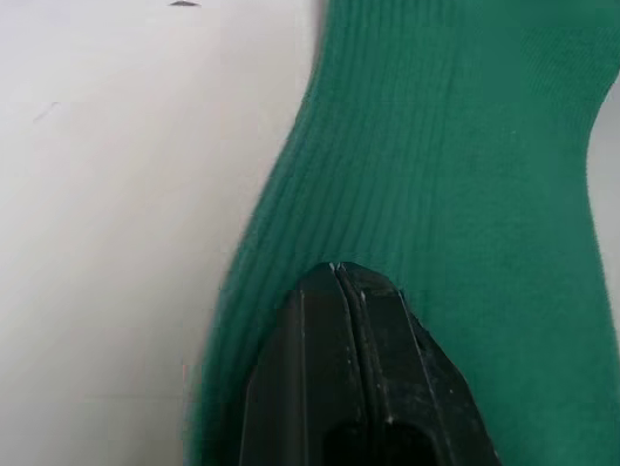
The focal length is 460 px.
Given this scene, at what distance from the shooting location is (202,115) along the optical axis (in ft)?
0.389

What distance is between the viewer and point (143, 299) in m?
0.094

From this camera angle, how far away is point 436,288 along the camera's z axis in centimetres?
10.0

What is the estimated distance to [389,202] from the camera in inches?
4.19

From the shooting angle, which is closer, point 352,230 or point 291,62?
point 352,230

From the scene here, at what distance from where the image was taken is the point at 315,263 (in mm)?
94

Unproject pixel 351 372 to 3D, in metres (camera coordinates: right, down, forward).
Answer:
(0.005, 0.018, 0.061)

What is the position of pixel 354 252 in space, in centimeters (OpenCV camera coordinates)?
(0.9, 0.4, 9.8)

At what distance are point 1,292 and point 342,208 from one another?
74 mm

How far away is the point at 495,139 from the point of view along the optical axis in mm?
118

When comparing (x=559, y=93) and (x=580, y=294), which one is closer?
(x=580, y=294)

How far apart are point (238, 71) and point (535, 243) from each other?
3.43 inches

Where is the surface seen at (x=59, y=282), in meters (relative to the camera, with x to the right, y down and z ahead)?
(-0.053, 0.010, 0.096)

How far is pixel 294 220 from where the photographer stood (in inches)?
3.87

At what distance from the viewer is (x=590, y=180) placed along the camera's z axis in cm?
12.1

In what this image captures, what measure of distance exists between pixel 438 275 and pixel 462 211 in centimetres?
1.7

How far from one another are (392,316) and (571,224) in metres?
0.066

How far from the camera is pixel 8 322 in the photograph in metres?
0.091

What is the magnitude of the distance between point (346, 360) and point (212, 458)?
0.031 metres

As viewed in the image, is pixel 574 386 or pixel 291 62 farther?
pixel 291 62
